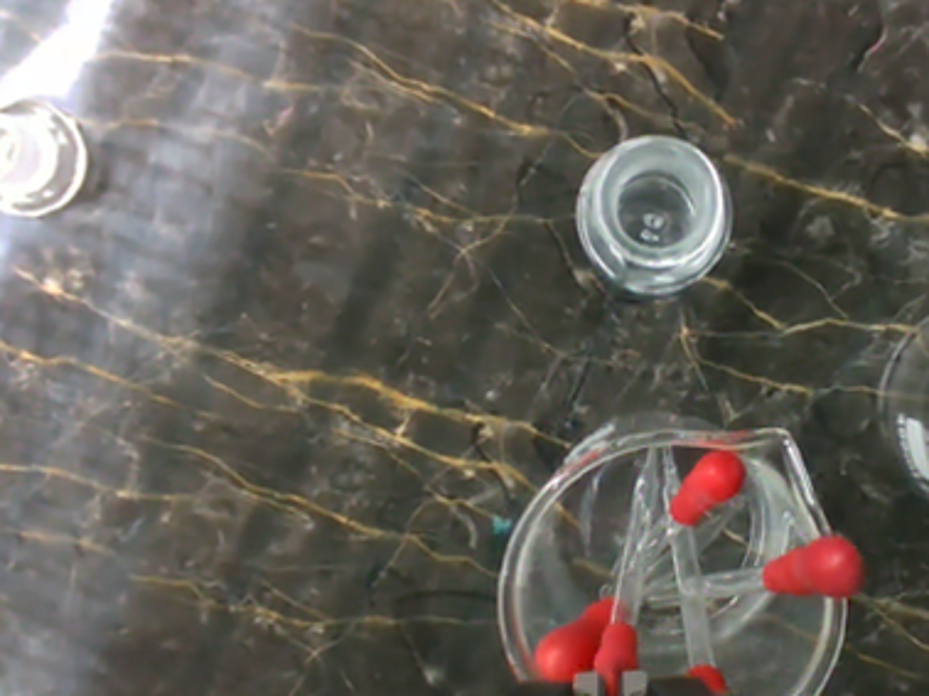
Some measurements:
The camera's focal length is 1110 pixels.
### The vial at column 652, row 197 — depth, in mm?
302

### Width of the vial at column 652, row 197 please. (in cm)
4.3

